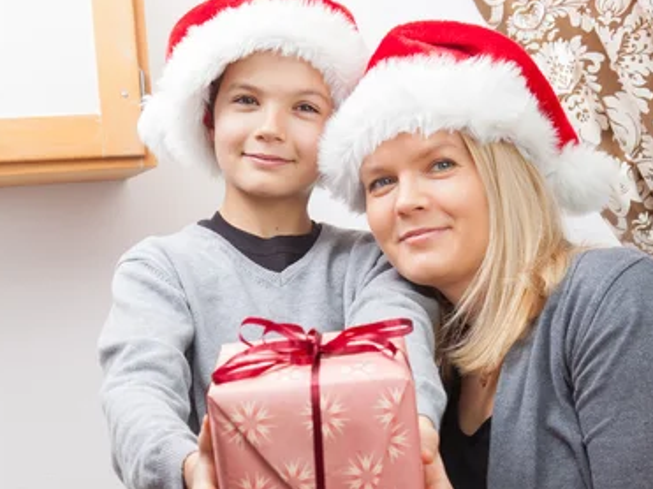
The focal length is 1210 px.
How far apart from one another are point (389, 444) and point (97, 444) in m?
1.35

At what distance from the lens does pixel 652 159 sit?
5.79 ft

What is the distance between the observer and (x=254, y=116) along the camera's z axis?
4.60ft

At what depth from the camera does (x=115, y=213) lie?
2205 millimetres

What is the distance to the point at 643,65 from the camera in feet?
5.49

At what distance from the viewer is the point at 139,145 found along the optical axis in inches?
77.7

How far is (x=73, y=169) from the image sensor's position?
198 centimetres

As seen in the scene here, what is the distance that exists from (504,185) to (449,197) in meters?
0.07

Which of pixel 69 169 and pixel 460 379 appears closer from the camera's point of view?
pixel 460 379

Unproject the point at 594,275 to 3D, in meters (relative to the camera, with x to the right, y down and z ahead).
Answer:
(0.28, 0.03, 1.28)

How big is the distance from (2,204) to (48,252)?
0.12 metres

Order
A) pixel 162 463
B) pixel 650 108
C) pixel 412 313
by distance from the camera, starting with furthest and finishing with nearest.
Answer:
1. pixel 650 108
2. pixel 412 313
3. pixel 162 463

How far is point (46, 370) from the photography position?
2.17m

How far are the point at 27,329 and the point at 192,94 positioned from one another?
0.87m

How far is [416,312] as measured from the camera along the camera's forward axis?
1.33 m

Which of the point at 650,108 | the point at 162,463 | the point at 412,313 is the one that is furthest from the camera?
the point at 650,108

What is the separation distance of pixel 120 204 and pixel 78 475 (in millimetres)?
497

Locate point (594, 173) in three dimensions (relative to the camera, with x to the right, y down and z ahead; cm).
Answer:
(31, -8, 142)

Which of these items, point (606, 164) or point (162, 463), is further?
point (606, 164)

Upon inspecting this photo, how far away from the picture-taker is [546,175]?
1408 mm

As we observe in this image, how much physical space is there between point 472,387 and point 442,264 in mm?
160

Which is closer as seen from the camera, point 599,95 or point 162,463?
point 162,463

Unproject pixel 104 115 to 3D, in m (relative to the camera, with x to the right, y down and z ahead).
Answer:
(-0.36, -0.21, 1.97)
